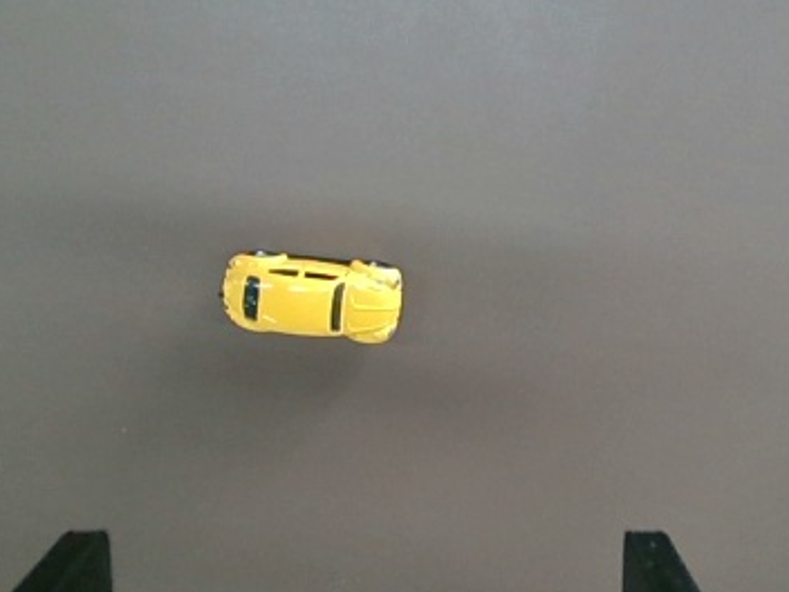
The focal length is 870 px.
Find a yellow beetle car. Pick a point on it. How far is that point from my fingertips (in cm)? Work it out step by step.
Where the fingertips would meet: pixel (369, 549), depth ~ 16.4 cm
Yellow beetle car: pixel (274, 290), depth ~ 49.5 cm
Forward = object depth - fingertip depth = 49.5 - 16.4 = 33.1 cm
Right of the fingertips ~ -7.5 cm
Down from the fingertips ~ -2.3 cm
Distance = sqrt(forward**2 + right**2 + down**2) = sqrt(33.1**2 + (-7.5)**2 + (-2.3)**2) = 34.0 cm
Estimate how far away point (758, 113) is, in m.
0.532
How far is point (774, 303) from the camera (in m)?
0.552
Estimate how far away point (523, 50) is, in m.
0.519
